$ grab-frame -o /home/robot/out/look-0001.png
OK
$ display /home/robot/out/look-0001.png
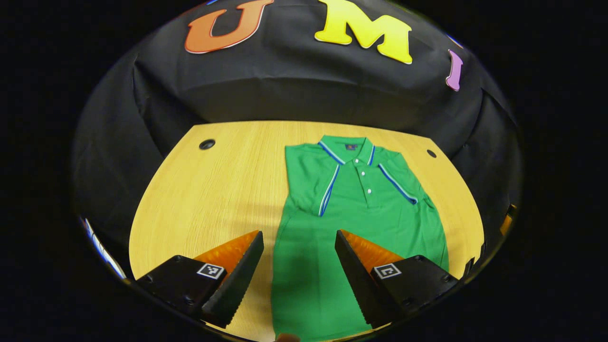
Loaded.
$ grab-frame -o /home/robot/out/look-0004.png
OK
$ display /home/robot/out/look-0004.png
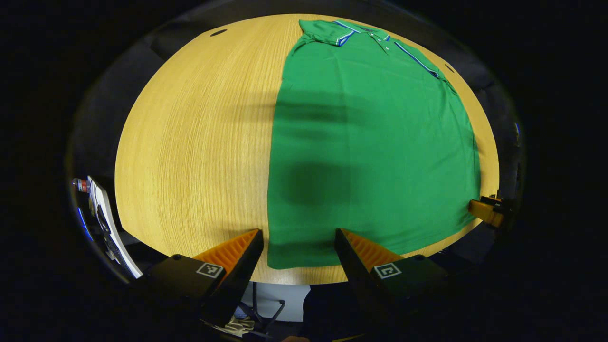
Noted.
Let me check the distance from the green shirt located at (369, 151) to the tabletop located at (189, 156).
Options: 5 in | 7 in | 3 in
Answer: 7 in
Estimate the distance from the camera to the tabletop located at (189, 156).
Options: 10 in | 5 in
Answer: 5 in
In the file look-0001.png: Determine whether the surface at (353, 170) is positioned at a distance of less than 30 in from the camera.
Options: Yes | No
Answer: Yes
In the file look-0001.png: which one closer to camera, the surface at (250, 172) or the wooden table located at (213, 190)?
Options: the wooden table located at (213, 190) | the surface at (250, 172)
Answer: the wooden table located at (213, 190)
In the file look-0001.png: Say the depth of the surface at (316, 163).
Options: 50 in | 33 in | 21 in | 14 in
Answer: 14 in
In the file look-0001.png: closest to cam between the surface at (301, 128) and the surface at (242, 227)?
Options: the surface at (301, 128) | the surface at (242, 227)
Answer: the surface at (242, 227)
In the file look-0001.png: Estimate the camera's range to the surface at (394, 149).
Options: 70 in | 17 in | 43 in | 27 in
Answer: 17 in
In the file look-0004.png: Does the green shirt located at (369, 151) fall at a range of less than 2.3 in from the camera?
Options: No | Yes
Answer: No
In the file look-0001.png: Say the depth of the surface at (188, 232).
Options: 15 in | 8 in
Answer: 8 in
